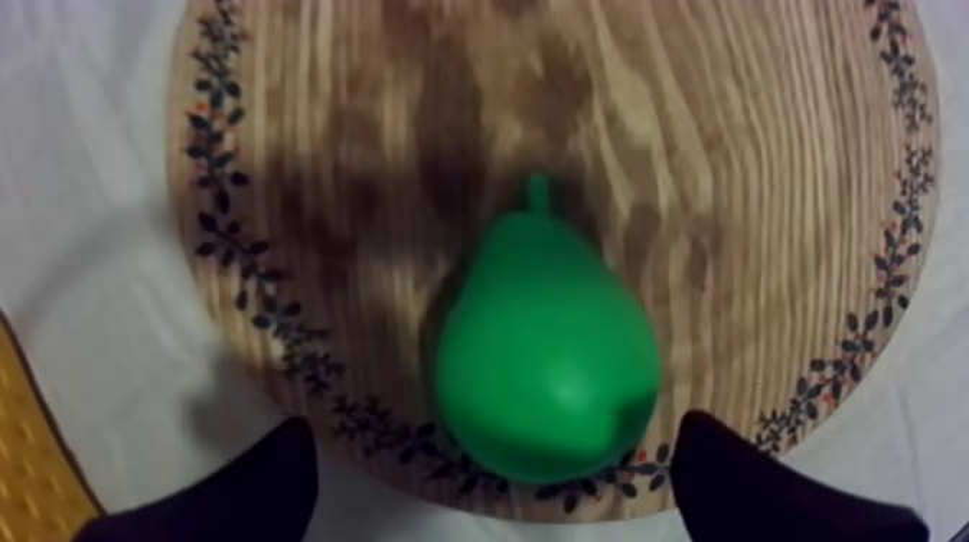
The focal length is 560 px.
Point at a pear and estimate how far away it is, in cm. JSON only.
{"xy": [547, 368], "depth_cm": 15.5}
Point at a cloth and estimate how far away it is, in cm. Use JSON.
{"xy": [159, 411], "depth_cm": 21.8}
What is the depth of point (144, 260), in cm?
20.8
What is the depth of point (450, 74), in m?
0.195
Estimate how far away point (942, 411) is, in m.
0.215
